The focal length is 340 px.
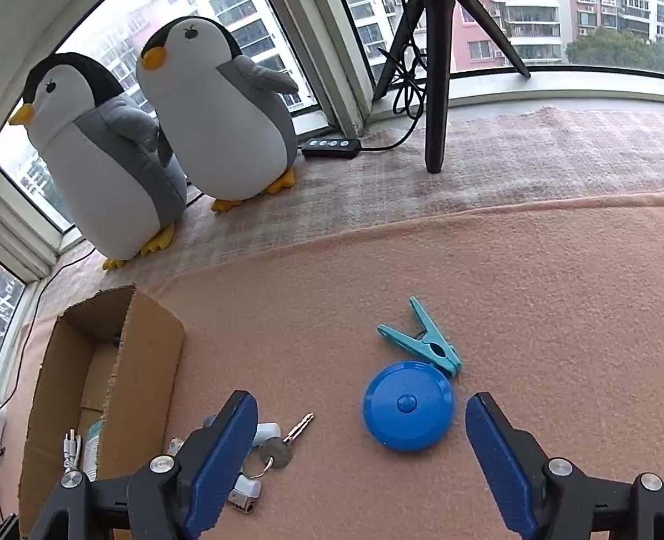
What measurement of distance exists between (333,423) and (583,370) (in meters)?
0.152

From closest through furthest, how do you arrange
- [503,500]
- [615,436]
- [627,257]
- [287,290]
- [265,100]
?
[503,500] → [615,436] → [627,257] → [287,290] → [265,100]

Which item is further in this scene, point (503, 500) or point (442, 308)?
point (442, 308)

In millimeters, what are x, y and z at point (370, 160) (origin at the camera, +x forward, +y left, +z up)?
(332, -37, 110)

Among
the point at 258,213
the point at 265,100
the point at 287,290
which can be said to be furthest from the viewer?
the point at 258,213

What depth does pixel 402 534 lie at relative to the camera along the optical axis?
13.7 cm

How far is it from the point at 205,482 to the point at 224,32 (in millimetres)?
335

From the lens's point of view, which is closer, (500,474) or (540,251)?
(500,474)

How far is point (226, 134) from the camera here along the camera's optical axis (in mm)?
299

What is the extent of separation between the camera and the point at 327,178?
339mm

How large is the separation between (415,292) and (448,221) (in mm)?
65

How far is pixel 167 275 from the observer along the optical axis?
13.82 inches

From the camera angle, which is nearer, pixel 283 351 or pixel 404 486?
pixel 404 486

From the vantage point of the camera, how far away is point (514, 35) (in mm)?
290

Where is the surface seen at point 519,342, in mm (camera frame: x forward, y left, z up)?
(175, -108, -41)

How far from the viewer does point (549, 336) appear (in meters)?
0.169

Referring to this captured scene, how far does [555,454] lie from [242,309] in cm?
24.3

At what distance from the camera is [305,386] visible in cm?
21.1

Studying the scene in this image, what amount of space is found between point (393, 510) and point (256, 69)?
1.175 ft

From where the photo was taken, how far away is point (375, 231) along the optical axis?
0.869ft

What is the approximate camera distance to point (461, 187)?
26.7 centimetres

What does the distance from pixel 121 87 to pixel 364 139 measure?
12.25 inches

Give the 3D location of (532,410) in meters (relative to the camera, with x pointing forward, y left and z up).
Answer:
(0.150, -0.107, -0.073)
